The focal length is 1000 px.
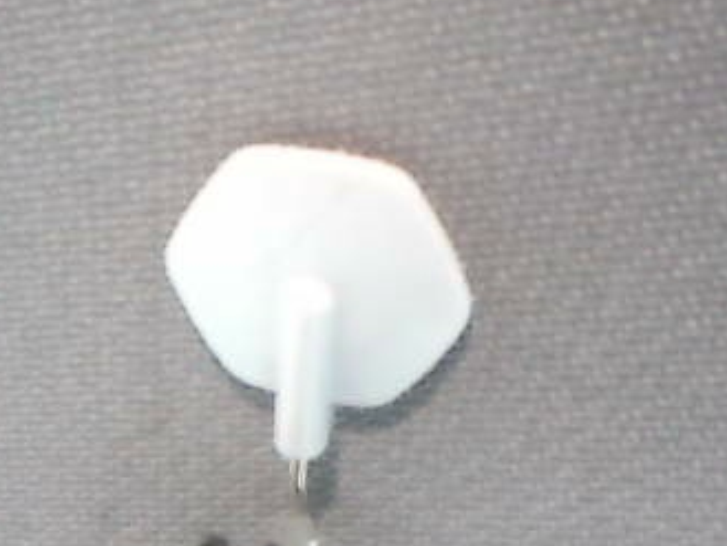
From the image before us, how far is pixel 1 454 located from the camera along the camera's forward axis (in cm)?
15.0

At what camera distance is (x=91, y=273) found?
0.431 feet

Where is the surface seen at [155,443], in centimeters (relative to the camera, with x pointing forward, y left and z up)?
(14.2, 2.9, -2.3)

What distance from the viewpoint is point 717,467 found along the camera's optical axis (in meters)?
0.128

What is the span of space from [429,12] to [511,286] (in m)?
0.034

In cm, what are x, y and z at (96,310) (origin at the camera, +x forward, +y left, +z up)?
(13.4, 3.6, -0.5)

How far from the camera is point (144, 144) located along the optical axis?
4.74 inches

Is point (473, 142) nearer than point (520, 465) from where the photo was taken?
Yes

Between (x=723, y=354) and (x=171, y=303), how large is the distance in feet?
0.222

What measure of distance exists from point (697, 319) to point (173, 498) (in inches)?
2.99

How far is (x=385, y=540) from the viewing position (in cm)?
14.2

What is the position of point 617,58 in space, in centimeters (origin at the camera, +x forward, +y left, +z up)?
(10.4, -2.7, 2.2)

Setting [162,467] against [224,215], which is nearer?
[224,215]

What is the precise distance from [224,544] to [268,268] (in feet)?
0.157

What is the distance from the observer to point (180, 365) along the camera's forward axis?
0.135m

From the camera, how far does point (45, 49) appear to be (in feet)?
0.382

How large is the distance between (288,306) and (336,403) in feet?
0.052

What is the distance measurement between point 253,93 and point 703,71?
49mm

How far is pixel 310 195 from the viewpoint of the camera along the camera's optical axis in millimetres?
115

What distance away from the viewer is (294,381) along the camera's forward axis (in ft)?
0.408
